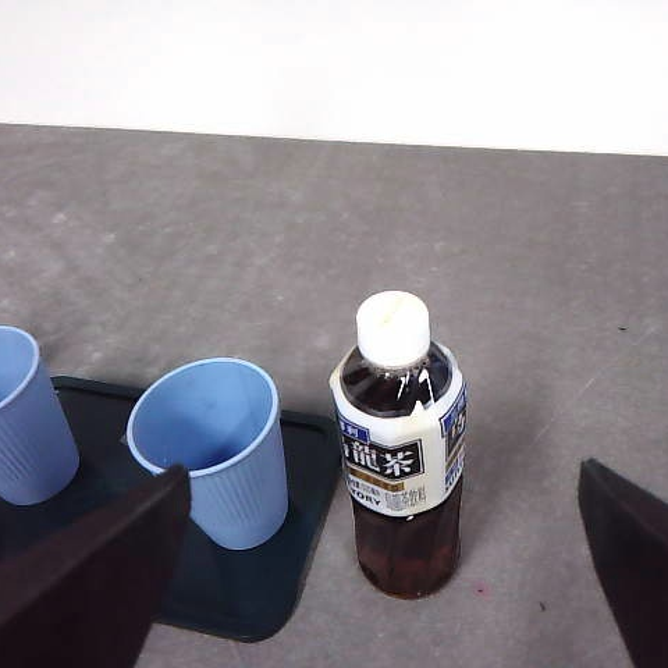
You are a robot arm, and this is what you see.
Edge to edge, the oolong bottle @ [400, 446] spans 2.3 in.
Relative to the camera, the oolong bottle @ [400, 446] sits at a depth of 10.6 in.
